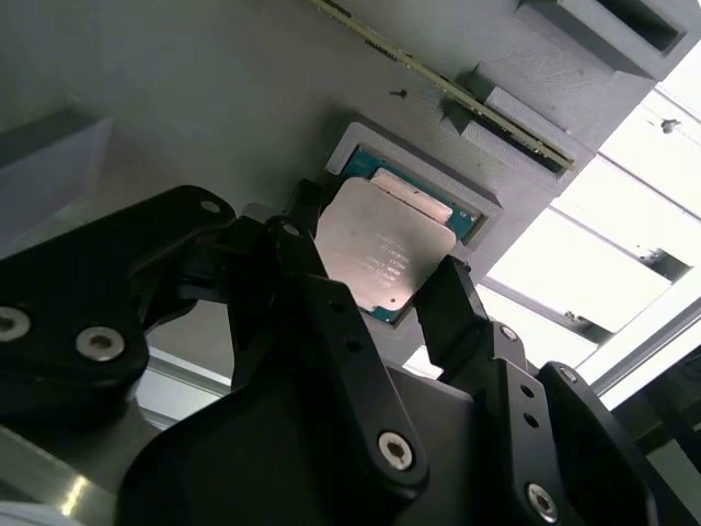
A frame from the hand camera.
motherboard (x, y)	Not in view.
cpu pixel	(386, 251)
